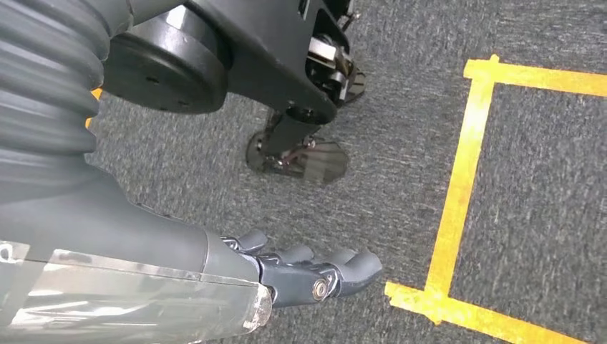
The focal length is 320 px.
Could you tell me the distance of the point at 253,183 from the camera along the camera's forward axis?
0.35 meters

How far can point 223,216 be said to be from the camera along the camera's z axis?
34.5 cm

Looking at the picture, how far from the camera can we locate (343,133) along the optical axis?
0.34 metres

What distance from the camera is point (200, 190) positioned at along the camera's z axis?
35.9 cm

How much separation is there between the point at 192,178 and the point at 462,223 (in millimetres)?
285

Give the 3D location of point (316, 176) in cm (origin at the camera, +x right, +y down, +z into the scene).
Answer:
(1.4, 0.6, 33.4)

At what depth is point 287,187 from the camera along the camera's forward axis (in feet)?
1.11

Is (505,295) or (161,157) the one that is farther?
(161,157)

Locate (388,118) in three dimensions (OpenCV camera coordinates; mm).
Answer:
(90, -54, 334)

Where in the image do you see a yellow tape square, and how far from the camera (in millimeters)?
(457, 214), 300 millimeters

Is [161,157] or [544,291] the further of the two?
[161,157]

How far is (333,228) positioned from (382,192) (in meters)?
0.06

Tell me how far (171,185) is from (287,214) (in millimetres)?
143

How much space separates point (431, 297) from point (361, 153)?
15.0 centimetres

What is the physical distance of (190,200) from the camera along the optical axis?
358 millimetres

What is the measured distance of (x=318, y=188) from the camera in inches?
13.04

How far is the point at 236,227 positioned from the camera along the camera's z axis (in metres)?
0.34
